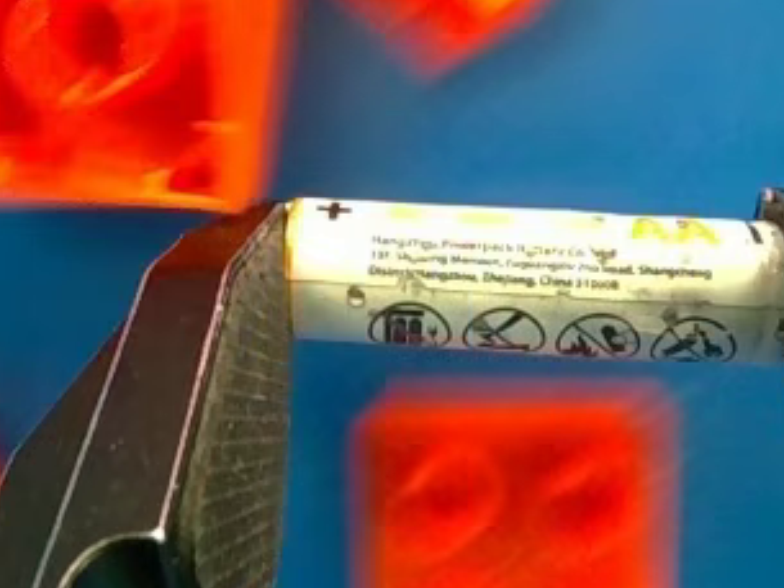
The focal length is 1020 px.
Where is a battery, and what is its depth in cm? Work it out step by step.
Position in the image: (587, 286)
Endpoints: (536, 353), (543, 212)
Apparent size = √((543 - 536)² + (353 - 212)²) = 141 px
True size ≈ 1.4 cm
Distance from the camera = focal length · true size / apparent size = 1020 · 1.4 / 141 = 10.1 cm
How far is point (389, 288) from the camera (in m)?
0.099
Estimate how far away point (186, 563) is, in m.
0.062
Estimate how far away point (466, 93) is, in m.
0.117
